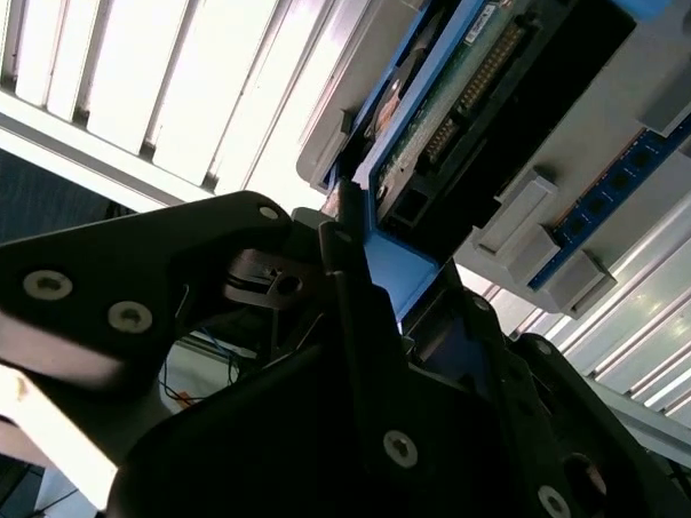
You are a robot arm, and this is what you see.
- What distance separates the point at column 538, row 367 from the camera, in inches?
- about 4.4 inches
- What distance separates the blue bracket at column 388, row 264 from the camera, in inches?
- about 4.9 inches
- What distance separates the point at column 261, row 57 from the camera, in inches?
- about 9.5 inches
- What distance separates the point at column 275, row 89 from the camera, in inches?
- about 9.8 inches
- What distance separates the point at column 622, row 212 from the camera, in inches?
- about 10.5 inches
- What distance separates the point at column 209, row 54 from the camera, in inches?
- about 9.5 inches
